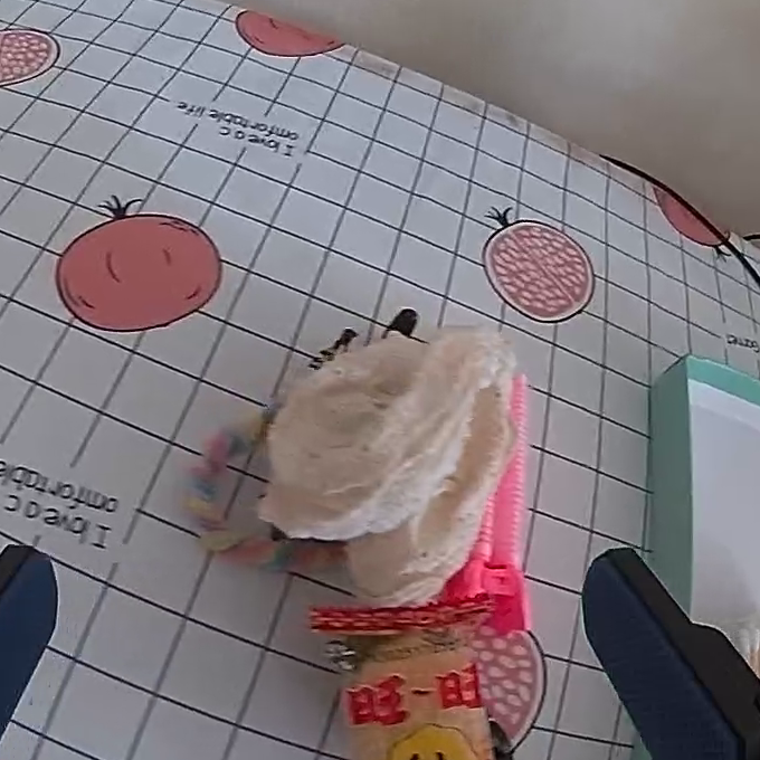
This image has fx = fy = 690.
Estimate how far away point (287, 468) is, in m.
0.193
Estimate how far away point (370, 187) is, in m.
0.342
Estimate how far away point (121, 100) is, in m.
0.337
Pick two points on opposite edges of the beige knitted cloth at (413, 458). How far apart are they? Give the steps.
Physical span ≈ 6.9 cm
Edge pixels: (282, 402), (491, 491)
Span in the image = √((491 − 282)² + (491 − 402)²) = 227 px
